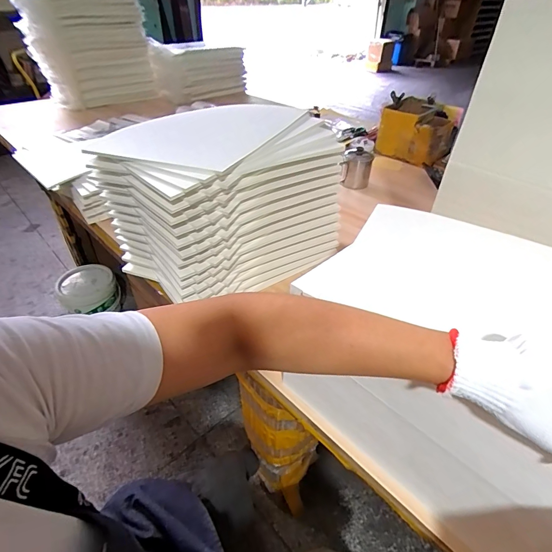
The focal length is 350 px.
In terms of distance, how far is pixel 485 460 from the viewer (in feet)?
1.064

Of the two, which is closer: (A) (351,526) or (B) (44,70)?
(A) (351,526)

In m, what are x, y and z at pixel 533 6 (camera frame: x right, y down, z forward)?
(0.358, -0.374, 0.489)

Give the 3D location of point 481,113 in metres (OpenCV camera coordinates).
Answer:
(0.342, -0.271, 0.586)

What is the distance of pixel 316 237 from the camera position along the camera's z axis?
0.757m

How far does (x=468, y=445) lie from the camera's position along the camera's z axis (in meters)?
0.330

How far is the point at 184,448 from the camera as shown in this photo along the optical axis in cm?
130.9

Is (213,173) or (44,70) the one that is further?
(44,70)

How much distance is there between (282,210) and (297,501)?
2.850 ft

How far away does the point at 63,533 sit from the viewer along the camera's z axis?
0.748 ft

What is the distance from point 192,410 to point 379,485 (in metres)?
1.119

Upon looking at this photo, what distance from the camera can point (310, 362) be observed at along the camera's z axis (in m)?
0.320

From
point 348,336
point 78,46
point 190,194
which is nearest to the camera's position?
point 348,336

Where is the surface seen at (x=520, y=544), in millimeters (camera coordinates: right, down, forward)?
(237, 260, 340)

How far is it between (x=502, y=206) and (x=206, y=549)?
73.9 centimetres

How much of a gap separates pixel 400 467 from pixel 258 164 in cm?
47.8

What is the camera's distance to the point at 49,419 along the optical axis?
0.753 feet

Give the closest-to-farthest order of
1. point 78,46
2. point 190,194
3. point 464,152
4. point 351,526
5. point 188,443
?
point 190,194 → point 464,152 → point 351,526 → point 188,443 → point 78,46

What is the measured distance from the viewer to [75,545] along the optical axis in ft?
0.770

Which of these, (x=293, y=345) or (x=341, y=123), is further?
(x=341, y=123)

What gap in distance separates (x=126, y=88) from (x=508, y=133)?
6.111 ft

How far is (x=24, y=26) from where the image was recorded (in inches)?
61.17

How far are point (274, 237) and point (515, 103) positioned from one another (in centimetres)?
44.9
